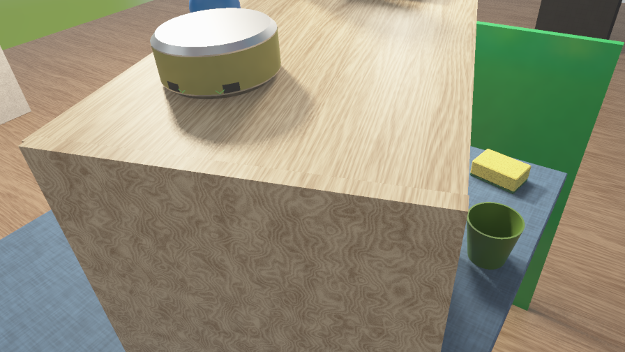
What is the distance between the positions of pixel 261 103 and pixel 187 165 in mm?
73

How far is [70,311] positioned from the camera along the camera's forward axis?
74.8 cm

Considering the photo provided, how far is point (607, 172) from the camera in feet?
7.32

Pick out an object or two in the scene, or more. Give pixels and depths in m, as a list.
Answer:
- can (217, 52): 0.274 m
- sponge (500, 170): 0.925 m
- cup (492, 225): 0.796 m

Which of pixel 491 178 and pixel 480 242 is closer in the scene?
pixel 480 242

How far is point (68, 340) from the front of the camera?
0.70m

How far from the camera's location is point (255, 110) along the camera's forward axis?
0.918ft

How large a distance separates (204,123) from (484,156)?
0.82 metres

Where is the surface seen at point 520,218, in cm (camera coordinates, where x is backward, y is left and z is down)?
(-74.7, -34.1, 7.0)

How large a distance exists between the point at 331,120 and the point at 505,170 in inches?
30.07

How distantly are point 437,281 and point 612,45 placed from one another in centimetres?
110.3

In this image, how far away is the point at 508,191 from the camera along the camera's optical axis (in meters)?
0.93

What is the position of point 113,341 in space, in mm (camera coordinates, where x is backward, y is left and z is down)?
(-697, 305, 254)

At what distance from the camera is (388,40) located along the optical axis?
0.36 m

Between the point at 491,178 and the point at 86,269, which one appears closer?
the point at 86,269

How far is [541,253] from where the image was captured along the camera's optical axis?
1462mm

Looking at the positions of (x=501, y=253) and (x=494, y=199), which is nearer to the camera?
(x=501, y=253)

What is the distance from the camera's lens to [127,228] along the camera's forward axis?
0.904 feet
